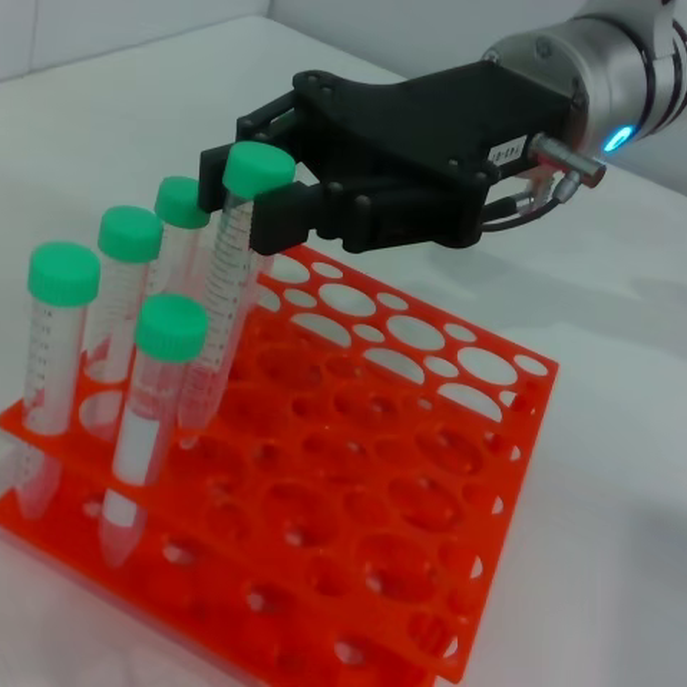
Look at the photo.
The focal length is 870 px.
Q: need width of the green cap
Report lengths in centimetres. Just the number.
A: 2.1
Q: Range to the rack (centimetres)? Just the number.
A: 40.3
